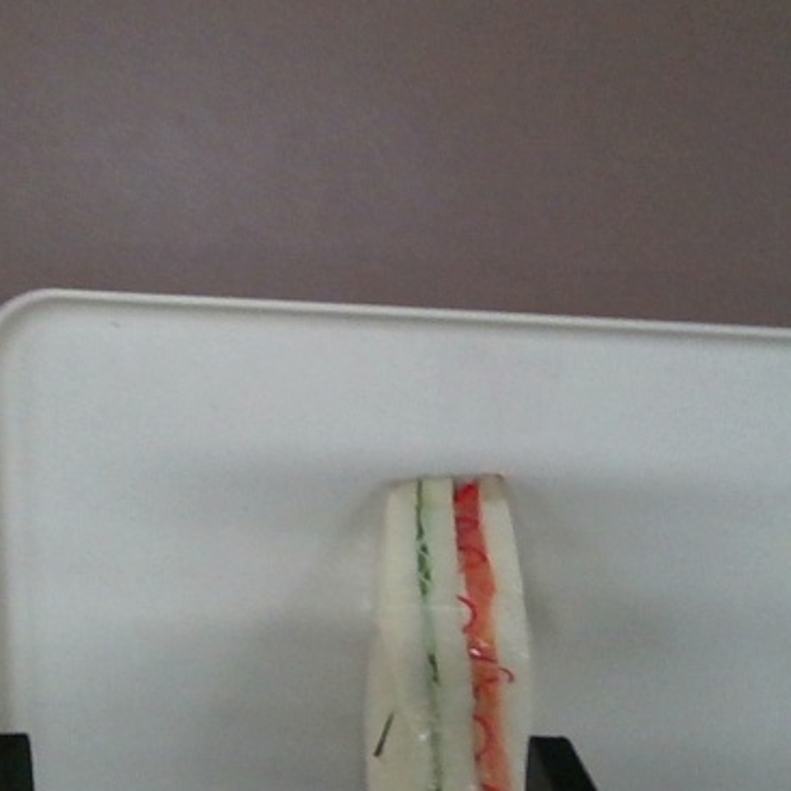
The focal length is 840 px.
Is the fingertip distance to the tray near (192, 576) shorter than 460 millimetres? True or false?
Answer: true
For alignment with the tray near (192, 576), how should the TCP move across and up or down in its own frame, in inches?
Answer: left by 2.1 inches; down by 0.8 inches
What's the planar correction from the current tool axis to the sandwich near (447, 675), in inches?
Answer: right by 1.9 inches; down by 1.6 inches
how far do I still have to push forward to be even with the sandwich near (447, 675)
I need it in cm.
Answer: approx. 13.4 centimetres
